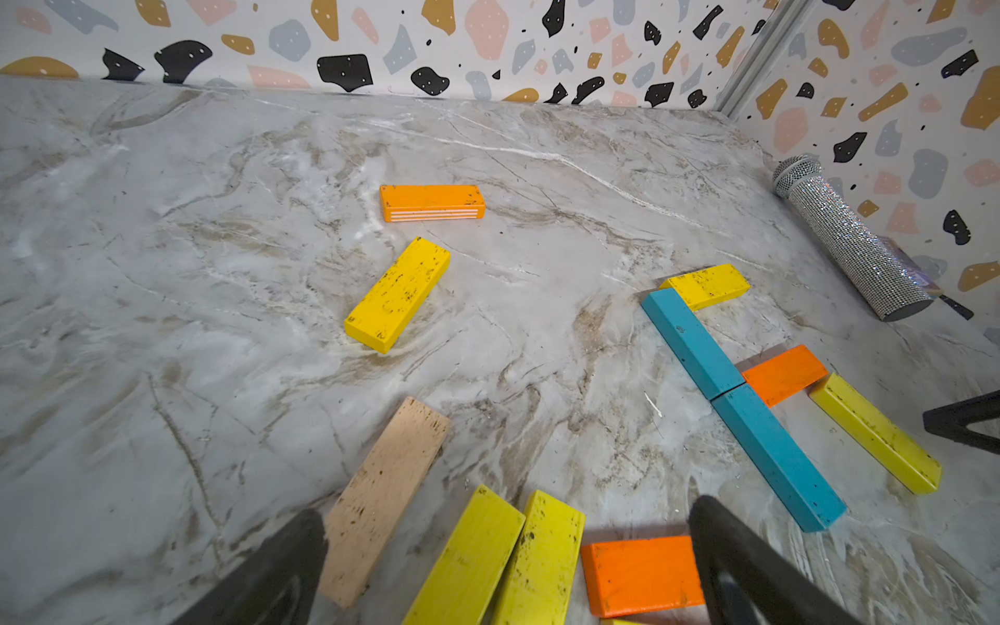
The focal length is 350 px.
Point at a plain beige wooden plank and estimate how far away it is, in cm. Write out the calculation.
Location: (370, 509)
Edges: (347, 486), (401, 515)
Size in the image = √((401 - 347)² + (515 - 486)²) = 61 px
True size ≈ 2.9 cm
Distance from the camera = focal length · true size / size in the image = 350 · 2.9 / 61 = 16.6 cm
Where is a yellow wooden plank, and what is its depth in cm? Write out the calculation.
Location: (453, 597)
Edges: (441, 554), (496, 584)
Size in the image = √((496 - 441)² + (584 - 554)²) = 63 px
True size ≈ 2.8 cm
Distance from the camera = focal length · true size / size in the image = 350 · 2.8 / 63 = 15.6 cm
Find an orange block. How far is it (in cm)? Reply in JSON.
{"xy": [793, 370], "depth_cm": 28.2}
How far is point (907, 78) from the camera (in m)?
0.467
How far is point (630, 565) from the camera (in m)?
0.179
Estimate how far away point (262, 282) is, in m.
0.233
